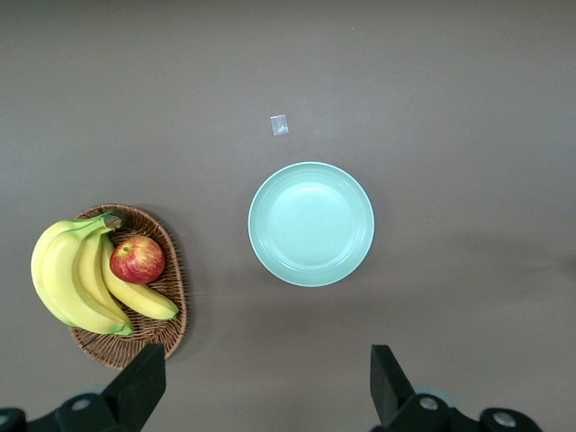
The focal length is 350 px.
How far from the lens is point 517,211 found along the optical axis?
55.6cm

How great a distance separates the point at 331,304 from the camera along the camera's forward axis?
1.920 feet

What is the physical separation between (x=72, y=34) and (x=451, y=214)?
68.2 centimetres

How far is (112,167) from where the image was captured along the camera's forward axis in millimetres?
582

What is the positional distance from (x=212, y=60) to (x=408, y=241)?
0.430m

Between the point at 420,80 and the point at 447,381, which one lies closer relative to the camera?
the point at 420,80

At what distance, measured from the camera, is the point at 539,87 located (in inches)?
21.10

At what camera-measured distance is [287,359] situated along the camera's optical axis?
59.8 cm

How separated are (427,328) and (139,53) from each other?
657 millimetres

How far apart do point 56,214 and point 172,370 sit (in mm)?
337

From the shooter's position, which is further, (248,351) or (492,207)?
(248,351)

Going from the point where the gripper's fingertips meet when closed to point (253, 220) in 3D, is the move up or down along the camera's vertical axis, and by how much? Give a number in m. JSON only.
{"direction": "up", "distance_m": 0.062}

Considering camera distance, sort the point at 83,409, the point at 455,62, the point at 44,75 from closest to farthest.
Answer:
the point at 83,409
the point at 455,62
the point at 44,75

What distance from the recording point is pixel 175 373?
611mm

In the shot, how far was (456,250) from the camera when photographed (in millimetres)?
566

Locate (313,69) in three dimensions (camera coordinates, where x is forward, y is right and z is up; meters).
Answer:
(0.550, 0.036, 0.238)

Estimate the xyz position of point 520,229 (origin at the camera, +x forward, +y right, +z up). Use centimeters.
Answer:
(55.8, 37.1, -1.6)

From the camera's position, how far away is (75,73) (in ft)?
1.870

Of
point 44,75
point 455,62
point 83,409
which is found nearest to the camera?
point 83,409

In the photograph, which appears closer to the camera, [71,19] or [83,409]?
[83,409]

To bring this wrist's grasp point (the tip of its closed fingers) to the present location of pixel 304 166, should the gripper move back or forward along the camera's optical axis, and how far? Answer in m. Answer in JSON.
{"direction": "forward", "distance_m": 0.383}

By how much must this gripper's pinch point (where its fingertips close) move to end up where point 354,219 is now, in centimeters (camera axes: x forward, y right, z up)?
(39.6, 11.2, 6.3)

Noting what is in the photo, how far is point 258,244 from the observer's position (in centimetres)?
55.9

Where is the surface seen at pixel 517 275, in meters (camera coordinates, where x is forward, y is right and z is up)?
(0.565, 0.371, -0.091)

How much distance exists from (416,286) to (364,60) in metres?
0.373

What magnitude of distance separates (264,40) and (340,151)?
0.213m

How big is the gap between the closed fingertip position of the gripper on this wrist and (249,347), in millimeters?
467
